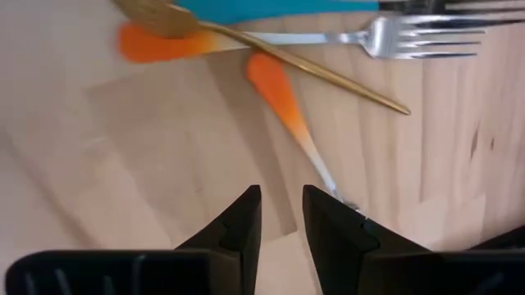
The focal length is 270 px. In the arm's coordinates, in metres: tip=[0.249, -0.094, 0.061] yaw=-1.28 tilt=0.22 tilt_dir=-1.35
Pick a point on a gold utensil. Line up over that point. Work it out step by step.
Gold utensil: pixel (165, 19)
Going straight down, the gripper lands at: (253, 139)
Gap right in the picture ≈ -0.047 m
Gap up in the picture ≈ 0.069 m
Picture right, in the arm's axes = (cos(yaw), sin(yaw)) = (cos(-1.28), sin(-1.28)) = (0.287, -0.958)
Picture up, in the arm's axes = (-sin(yaw), cos(yaw)) = (0.958, 0.287)
Move = gap right × picture right + gap up × picture up = -0.047 × (0.287, -0.958) + 0.069 × (0.958, 0.287) = (0.053, 0.065) m
Target = tip + move = (0.249, -0.094) + (0.053, 0.065) = (0.302, -0.029) m
Distance to move = √(0.053² + 0.065²) = 0.084 m
Lined up before moving (within 0.02 m)? 0.084 ≥ 0.02, so no
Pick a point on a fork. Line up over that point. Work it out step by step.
Fork: pixel (396, 36)
Going straight down, the gripper lands at: (253, 139)
Gap right in the picture ≈ 0.093 m
Gap up in the picture ≈ 0.063 m
Picture right, in the arm's axes = (cos(yaw), sin(yaw)) = (cos(-1.28), sin(-1.28)) = (0.287, -0.958)
Picture up, in the arm's axes = (-sin(yaw), cos(yaw)) = (0.958, 0.287)
Move = gap right × picture right + gap up × picture up = 0.093 × (0.287, -0.958) + 0.063 × (0.958, 0.287) = (0.087, -0.071) m
Target = tip + move = (0.249, -0.094) + (0.087, -0.071) = (0.336, -0.165) m
Distance to move = √(0.087² + (-0.071)²) = 0.112 m
Lined up before moving (within 0.02 m)? 0.112 ≥ 0.02, so no
